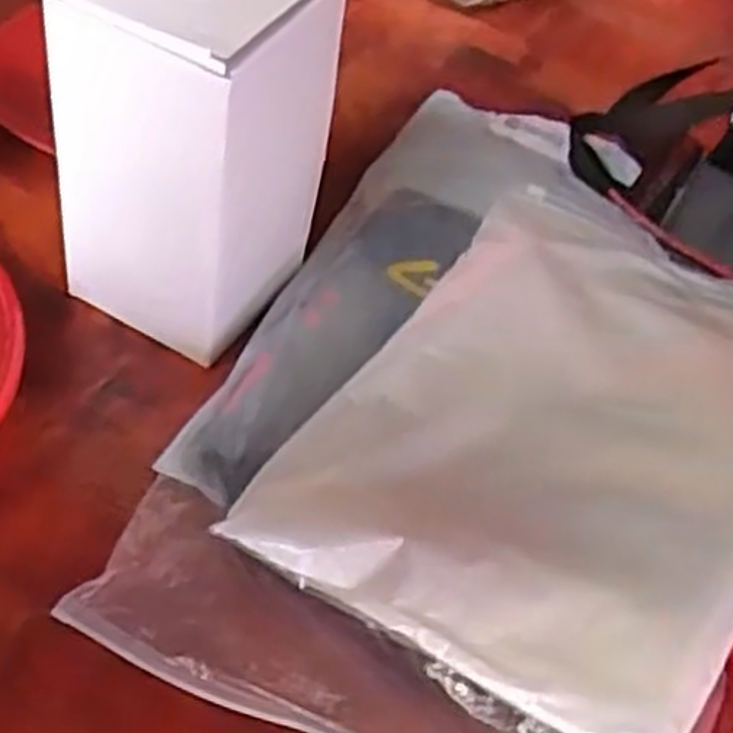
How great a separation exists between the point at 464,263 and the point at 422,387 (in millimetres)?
100

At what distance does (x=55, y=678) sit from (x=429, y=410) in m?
0.236

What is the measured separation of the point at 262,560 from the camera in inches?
19.43

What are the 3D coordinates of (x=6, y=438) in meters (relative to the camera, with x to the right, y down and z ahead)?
(-0.204, 0.040, 0.552)

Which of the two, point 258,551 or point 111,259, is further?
point 111,259

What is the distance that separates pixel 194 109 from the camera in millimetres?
504

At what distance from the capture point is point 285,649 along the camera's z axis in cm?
48.3

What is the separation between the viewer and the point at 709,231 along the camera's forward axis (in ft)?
2.475

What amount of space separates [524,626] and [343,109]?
47.8 centimetres

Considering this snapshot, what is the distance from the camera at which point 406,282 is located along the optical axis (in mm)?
642

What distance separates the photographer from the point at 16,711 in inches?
17.45

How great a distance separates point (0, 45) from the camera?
30.88 inches

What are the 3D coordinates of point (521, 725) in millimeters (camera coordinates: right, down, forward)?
(71, 167, 476)

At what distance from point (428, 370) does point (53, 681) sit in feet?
0.849

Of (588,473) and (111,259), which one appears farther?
(111,259)

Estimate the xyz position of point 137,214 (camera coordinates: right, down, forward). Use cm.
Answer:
(-12.9, -8.4, 56.8)

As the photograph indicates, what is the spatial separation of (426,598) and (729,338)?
0.239 metres

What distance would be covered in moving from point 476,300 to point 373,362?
74 mm

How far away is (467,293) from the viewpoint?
613 mm

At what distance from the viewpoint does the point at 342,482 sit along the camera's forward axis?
0.512 m
